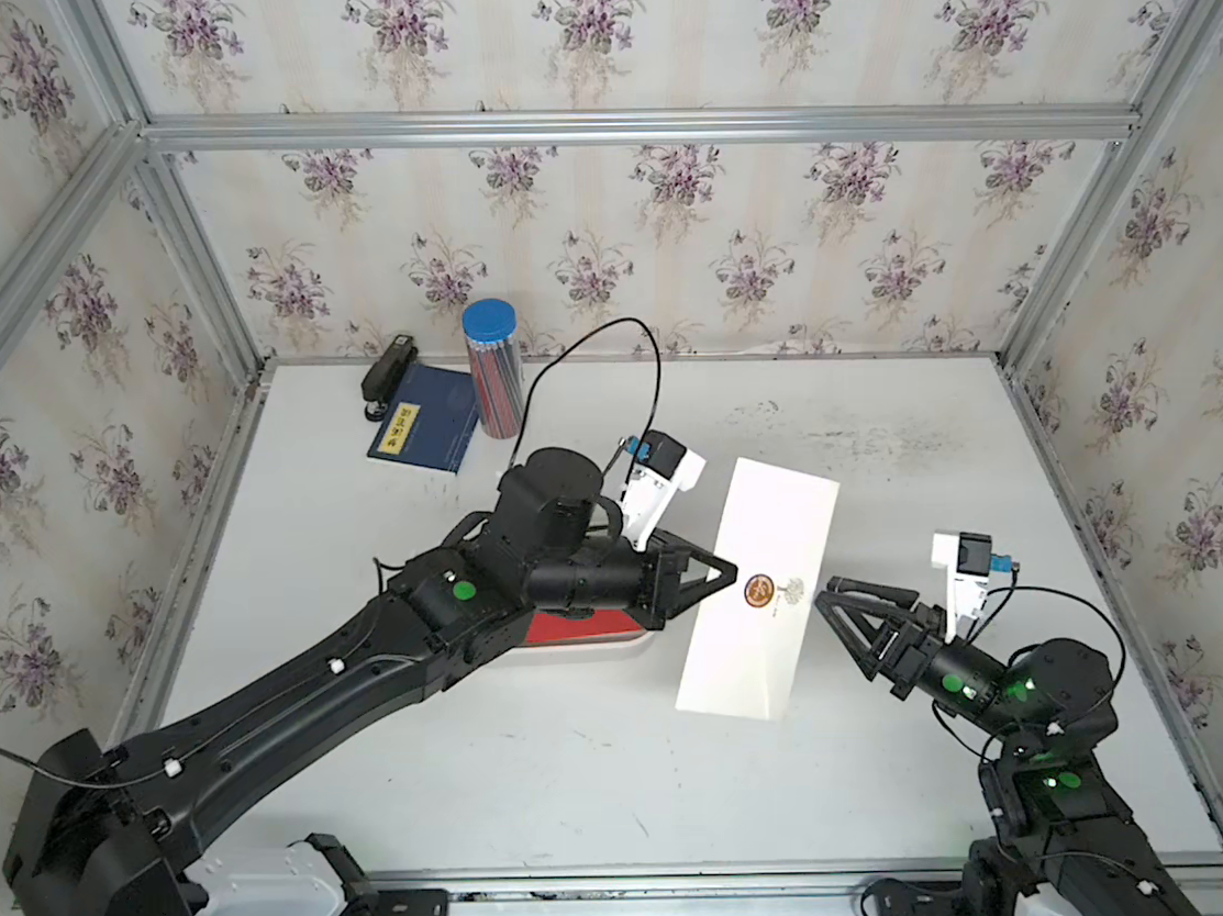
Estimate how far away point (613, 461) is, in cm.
63.0
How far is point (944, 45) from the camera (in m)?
0.933
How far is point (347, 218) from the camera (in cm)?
108.8
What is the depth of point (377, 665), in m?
0.491
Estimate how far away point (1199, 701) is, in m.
0.915
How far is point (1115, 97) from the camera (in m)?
0.965
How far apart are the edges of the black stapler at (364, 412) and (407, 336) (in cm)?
14.3
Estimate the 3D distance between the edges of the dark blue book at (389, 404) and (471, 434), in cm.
13.0
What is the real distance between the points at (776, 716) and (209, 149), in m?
0.933
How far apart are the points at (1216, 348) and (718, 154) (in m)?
0.614
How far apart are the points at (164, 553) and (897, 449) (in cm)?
100.6
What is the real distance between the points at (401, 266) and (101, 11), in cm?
43.6
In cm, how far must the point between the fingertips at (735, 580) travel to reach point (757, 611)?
4.1
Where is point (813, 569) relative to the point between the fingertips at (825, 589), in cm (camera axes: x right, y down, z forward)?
-1.8, -2.3, -2.9
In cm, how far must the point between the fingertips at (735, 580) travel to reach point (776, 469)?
10.1
